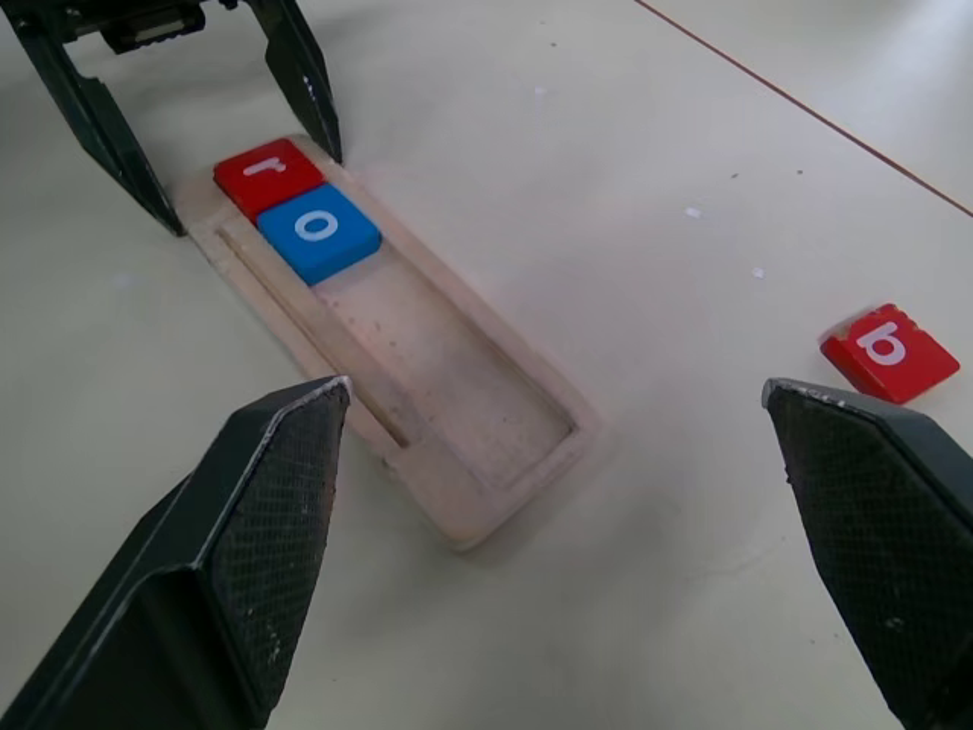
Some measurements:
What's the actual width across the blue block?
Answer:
30 millimeters or so.
